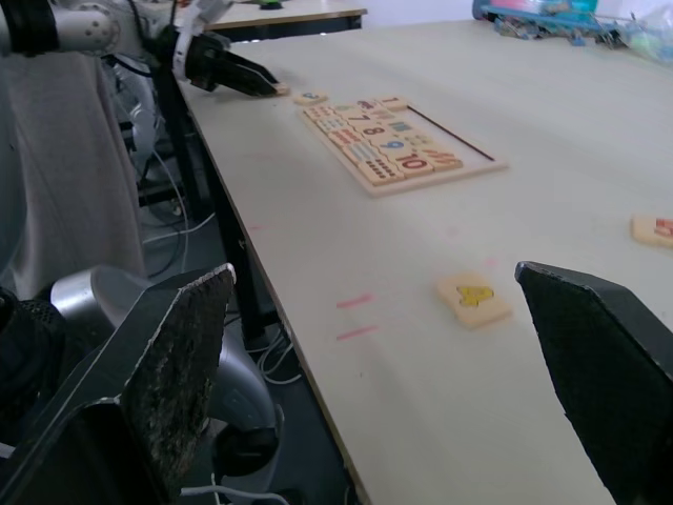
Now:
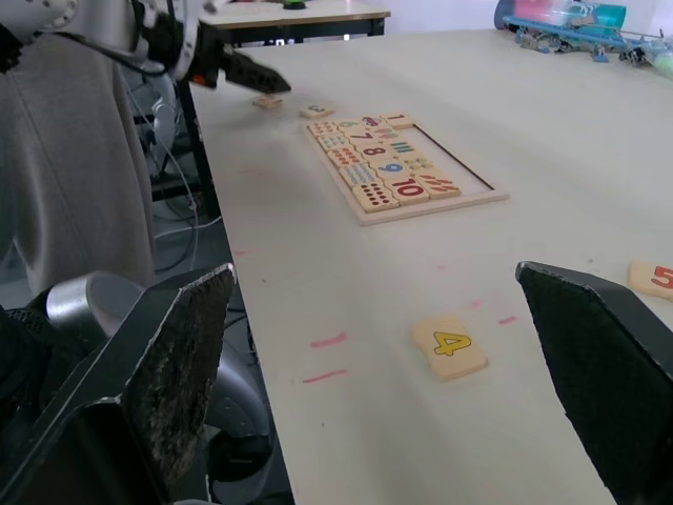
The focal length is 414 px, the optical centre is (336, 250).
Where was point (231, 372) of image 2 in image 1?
[238, 364]
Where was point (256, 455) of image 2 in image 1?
[263, 447]
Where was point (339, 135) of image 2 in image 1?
[336, 118]
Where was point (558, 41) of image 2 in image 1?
[536, 28]
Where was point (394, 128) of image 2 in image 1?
[390, 110]
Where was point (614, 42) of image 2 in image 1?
[590, 26]
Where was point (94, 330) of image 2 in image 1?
[101, 323]
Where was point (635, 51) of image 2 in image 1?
[611, 33]
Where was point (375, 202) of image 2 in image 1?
[382, 176]
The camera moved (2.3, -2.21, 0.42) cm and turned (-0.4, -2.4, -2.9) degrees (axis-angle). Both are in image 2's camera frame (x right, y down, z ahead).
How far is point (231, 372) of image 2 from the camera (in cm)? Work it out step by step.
Match in image 1: (238, 364)
Lens distortion: small
Corrected for the turn = (238, 364) rotated by (0.4, 2.4, 2.9) degrees = (251, 355)
Disparity in x = 251 − 231 = 20 px
Pixels from centre = 251 − 336 = -85 px
Depth = (focal length × move right − pixels from centre × move ahead) ÷ disparity = (414 × 2.3 − (-85) × 0.42) ÷ 20 = (952.2 − (-35.7)) ÷ 20 = 987.9 ÷ 20 = 49.4 cm
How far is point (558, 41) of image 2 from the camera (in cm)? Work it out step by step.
Match in image 1: (536, 28)
Lens distortion: small
Corrected for the turn = (536, 28) rotated by (0.4, 2.4, 2.9) degrees = (570, 30)
Disparity in x = 570 − 558 = 12 px
Pixels from centre = 570 − 336 = 234 px
Depth = (focal length × move right − pixels from centre × move ahead) ÷ disparity = (414 × 2.3 − 234 × 0.42) ÷ 12 = (952.2 − 98.28) ÷ 12 = 853.92 ÷ 12 = 71.2 cm
